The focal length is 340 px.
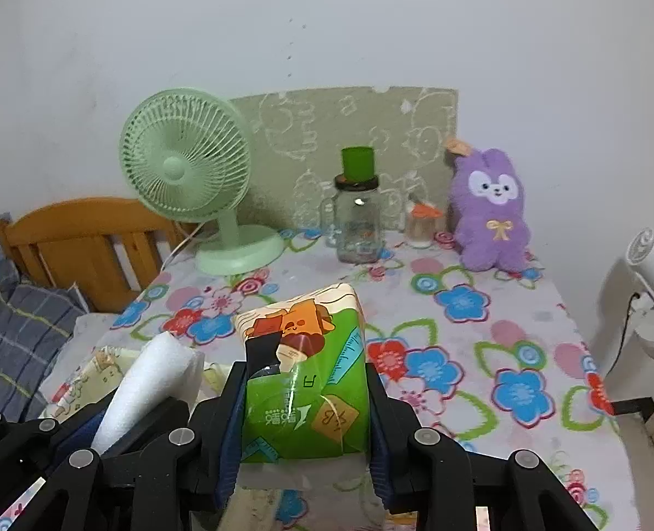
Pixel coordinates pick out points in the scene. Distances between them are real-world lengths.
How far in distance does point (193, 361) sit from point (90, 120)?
2.730ft

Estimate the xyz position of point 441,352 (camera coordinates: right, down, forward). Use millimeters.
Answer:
(137, 102, 378)

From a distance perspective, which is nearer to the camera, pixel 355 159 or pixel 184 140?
pixel 184 140

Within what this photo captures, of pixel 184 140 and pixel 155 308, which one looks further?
pixel 155 308

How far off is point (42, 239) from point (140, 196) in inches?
27.97

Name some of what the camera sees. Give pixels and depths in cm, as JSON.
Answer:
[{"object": "green fan", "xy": [186, 170], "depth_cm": 42.7}, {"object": "wooden headboard", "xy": [87, 241], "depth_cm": 78.5}, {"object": "bench", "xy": [515, 329], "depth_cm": 39.8}]

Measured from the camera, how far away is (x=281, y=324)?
0.119 m

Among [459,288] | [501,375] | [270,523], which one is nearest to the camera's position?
[270,523]

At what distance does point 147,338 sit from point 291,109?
46.9 cm

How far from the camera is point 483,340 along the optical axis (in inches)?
15.30

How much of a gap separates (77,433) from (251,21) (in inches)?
26.10

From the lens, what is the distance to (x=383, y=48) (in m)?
0.501

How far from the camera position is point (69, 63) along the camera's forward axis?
1.794 ft

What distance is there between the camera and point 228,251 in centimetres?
59.6

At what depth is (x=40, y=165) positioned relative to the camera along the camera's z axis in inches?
27.79

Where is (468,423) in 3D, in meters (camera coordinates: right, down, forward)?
(0.144, 0.154, 0.290)

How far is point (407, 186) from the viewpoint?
629 millimetres

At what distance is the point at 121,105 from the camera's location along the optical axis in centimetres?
60.6
